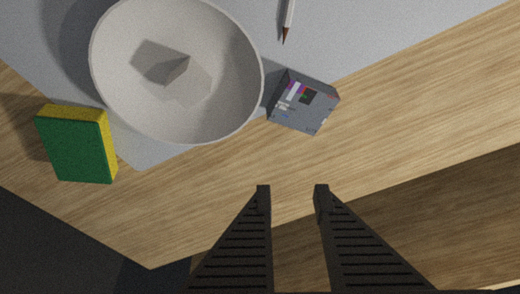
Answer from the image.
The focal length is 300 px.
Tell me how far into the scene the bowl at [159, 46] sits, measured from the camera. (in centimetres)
about 33 cm

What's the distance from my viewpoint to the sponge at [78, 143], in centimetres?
about 38 cm

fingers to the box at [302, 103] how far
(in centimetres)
about 23 cm

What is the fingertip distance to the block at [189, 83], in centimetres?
about 22 cm

